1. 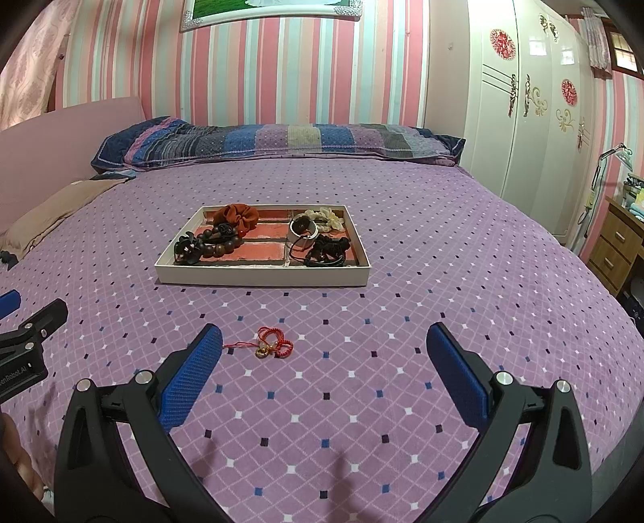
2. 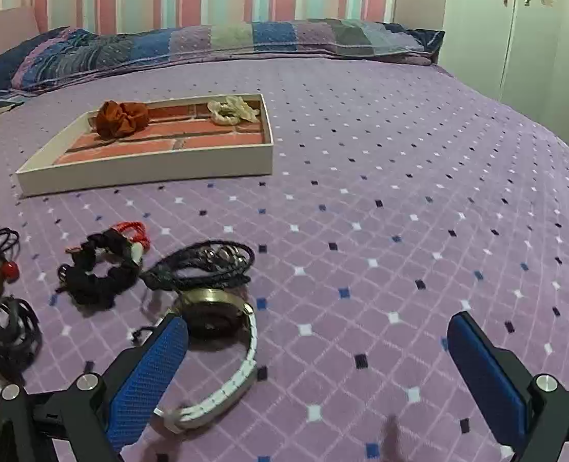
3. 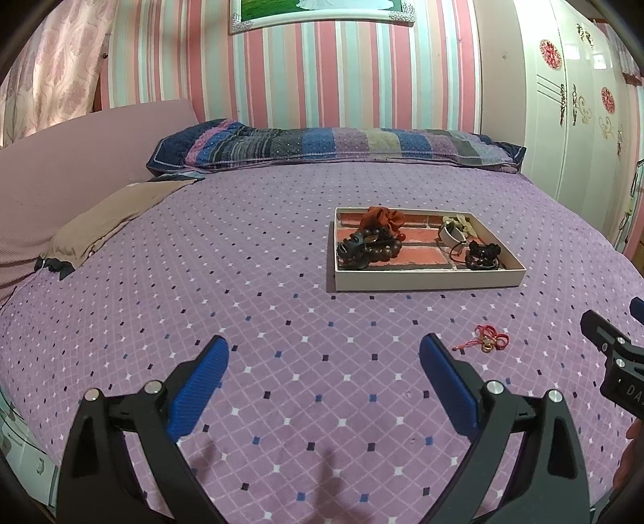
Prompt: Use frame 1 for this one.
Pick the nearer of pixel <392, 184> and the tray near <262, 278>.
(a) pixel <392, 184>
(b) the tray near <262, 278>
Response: (b) the tray near <262, 278>

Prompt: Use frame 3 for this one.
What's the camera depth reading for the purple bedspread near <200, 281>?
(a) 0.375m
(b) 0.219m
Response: (a) 0.375m

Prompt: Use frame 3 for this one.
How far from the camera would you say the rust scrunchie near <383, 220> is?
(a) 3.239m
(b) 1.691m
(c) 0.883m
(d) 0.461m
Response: (d) 0.461m

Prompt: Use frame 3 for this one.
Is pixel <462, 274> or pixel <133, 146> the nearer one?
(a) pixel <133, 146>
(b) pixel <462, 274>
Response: (b) pixel <462, 274>

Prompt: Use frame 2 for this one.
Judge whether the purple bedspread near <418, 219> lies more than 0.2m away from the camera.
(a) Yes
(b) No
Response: (a) Yes

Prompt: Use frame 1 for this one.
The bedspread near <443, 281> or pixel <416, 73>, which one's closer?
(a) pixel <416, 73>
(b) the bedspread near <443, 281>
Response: (b) the bedspread near <443, 281>

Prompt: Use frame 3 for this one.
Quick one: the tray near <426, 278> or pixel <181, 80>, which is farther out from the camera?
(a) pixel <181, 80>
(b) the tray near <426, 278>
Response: (a) pixel <181, 80>

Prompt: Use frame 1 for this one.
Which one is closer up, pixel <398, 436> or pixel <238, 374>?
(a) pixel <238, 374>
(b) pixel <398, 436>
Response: (b) pixel <398, 436>

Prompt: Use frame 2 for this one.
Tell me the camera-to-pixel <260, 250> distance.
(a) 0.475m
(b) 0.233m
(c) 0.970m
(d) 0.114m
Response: (b) 0.233m

